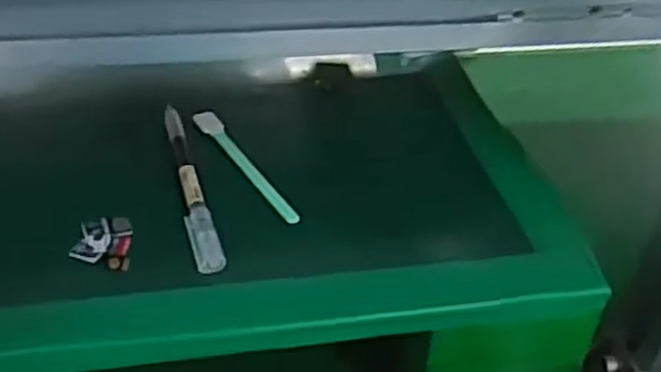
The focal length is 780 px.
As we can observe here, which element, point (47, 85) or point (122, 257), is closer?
point (122, 257)

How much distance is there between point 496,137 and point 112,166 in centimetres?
35.2

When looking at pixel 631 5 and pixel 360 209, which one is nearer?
pixel 631 5

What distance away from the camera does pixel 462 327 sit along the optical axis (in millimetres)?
408

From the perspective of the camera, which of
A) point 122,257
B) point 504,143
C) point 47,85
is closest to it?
point 122,257

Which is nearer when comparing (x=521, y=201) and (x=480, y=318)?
(x=480, y=318)

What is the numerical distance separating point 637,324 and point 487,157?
0.126 metres

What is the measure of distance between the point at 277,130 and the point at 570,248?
25.3 cm

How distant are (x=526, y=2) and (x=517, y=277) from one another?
0.148 meters

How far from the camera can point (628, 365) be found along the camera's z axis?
457 mm

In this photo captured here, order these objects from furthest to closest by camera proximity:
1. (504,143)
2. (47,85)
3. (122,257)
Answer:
(47,85) > (504,143) > (122,257)

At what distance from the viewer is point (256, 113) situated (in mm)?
597

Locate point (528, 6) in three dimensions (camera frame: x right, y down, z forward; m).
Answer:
(0.107, -0.097, 0.426)

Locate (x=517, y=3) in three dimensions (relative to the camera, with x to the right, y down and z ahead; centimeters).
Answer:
(10.0, -9.8, 42.4)

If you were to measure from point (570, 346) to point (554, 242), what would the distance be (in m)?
0.060

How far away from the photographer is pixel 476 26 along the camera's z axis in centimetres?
43.7

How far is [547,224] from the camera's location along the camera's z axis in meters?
0.428

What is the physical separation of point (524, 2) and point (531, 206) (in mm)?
112

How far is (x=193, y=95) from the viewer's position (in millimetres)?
595

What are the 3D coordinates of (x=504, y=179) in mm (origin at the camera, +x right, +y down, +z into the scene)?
(102, -4, 463)

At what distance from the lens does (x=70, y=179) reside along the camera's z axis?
26.81 inches

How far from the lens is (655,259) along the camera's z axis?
17.16 inches

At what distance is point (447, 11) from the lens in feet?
1.427
